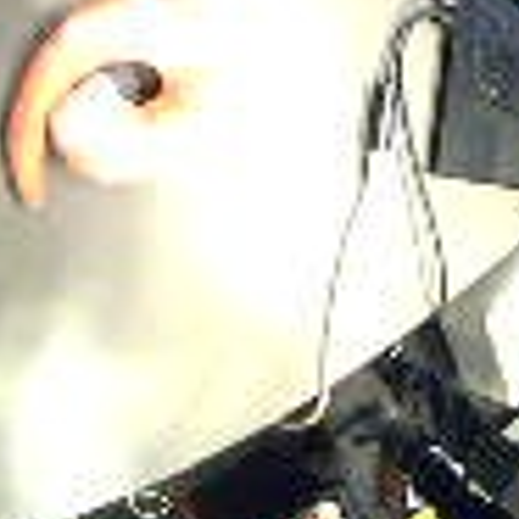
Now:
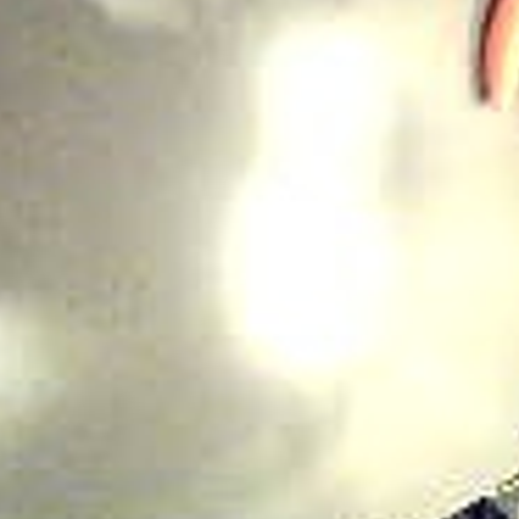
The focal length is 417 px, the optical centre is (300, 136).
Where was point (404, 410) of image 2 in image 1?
[77, 392]
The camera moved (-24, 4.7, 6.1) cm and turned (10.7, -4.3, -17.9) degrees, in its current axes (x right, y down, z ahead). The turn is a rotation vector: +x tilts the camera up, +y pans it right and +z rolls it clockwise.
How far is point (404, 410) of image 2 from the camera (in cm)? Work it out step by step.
Match in image 1: (77, 392)
Lens distortion: too large to triangulate
Depth by eye ≈ 16.2 cm
